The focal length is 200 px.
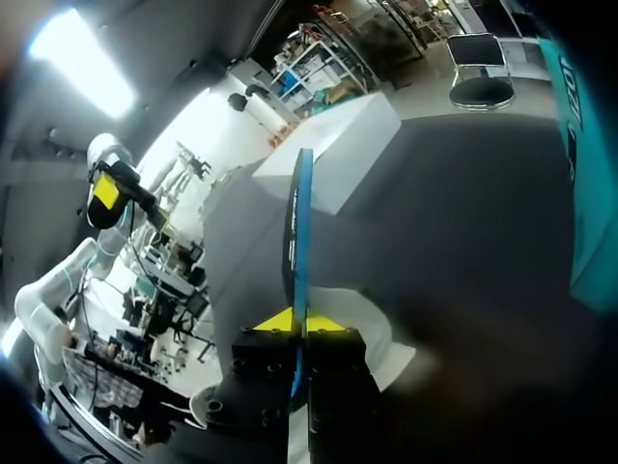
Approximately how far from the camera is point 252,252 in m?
0.537

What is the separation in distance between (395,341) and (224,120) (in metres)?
4.787

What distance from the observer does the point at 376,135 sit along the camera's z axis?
0.367 m

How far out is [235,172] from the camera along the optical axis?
7.232ft

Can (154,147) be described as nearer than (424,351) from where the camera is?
No

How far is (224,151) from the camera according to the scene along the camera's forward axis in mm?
3953

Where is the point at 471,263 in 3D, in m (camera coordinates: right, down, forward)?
(0.173, 0.030, 0.154)

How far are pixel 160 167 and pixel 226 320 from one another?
1.343 metres

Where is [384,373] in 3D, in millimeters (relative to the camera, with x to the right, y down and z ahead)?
(81, 137, 154)

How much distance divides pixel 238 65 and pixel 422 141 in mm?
5223

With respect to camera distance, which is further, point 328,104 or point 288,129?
point 288,129

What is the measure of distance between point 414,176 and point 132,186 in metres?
0.456

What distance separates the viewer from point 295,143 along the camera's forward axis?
49.8 centimetres

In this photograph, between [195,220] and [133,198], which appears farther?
[195,220]

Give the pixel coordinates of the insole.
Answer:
(298, 242)

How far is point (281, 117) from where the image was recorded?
13.989 ft

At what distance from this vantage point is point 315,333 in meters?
0.081

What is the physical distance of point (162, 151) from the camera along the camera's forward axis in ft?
10.898
